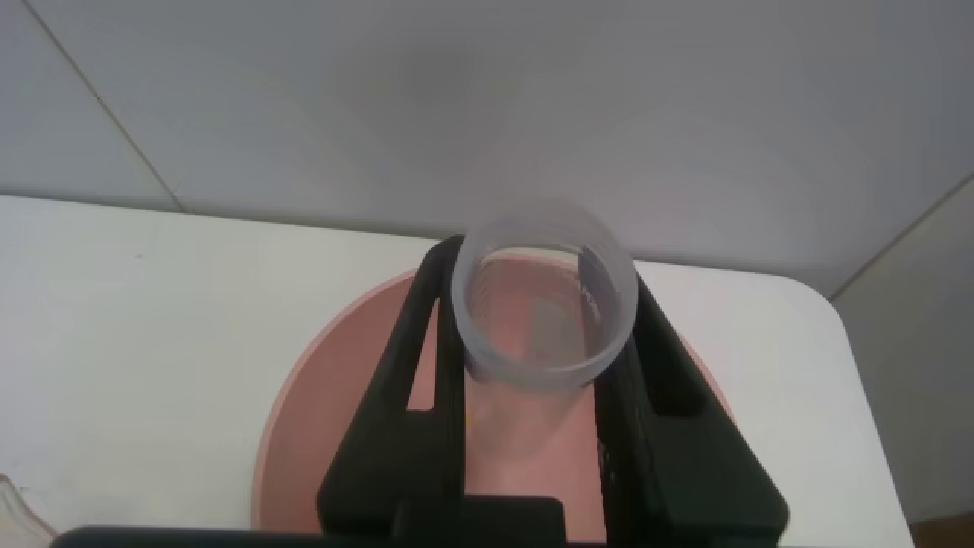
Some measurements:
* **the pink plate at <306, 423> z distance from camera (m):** 0.167
